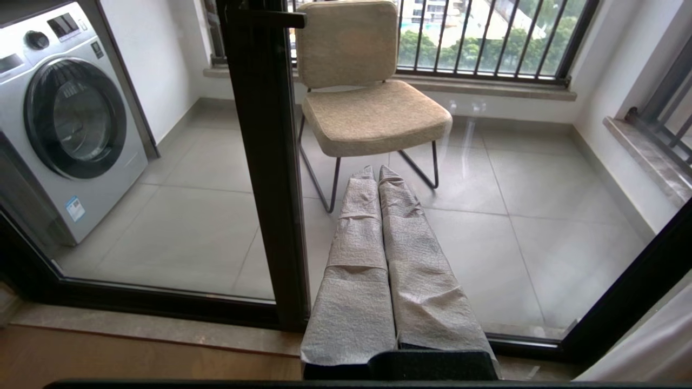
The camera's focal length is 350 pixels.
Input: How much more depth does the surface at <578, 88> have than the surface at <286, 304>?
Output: Close to 94 centimetres.
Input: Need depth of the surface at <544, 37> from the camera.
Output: Close to 204 centimetres.
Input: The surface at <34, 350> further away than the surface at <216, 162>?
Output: no
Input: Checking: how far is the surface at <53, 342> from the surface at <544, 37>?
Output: Around 273 centimetres, point to point.
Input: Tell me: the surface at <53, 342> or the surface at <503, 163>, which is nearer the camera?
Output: The surface at <53, 342> sits closer.
